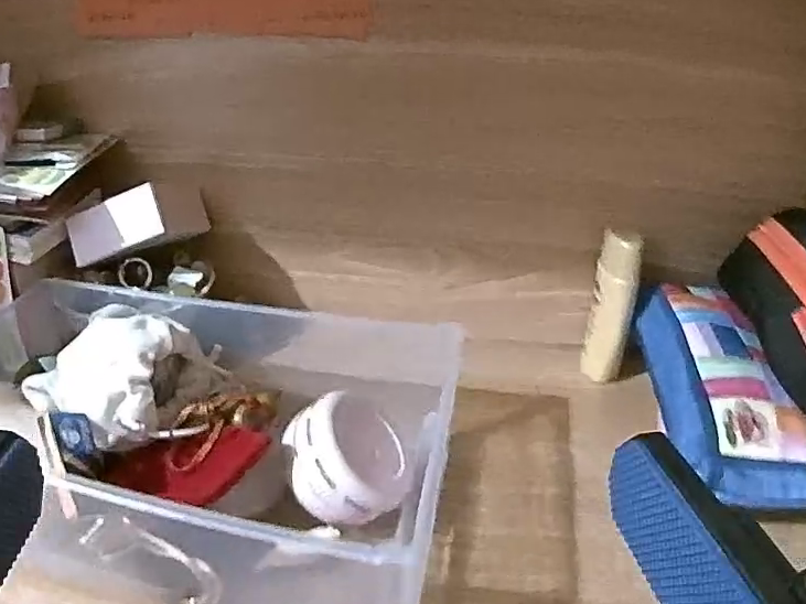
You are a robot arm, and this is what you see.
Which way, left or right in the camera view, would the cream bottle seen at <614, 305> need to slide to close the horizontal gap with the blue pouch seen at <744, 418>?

right

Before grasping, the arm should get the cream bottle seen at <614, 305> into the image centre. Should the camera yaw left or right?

right

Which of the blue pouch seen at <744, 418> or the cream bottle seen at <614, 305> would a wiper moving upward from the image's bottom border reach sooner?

the blue pouch

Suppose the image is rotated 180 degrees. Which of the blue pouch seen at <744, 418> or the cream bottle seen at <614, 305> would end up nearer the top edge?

the blue pouch

